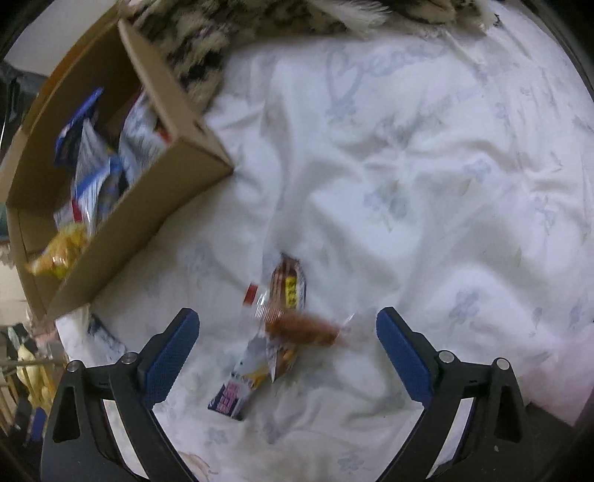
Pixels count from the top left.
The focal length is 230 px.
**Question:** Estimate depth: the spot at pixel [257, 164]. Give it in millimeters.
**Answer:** That's 164 millimeters.

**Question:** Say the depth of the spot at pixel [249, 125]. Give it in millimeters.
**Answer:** Roughly 172 millimeters.

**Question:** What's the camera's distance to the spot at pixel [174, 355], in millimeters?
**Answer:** 81 millimeters from the camera.

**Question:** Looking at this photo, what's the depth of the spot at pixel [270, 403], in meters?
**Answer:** That's 0.138 meters.

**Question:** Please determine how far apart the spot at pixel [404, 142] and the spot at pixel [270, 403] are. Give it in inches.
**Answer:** Looks like 8.1 inches.

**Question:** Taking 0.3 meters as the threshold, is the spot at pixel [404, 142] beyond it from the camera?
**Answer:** no

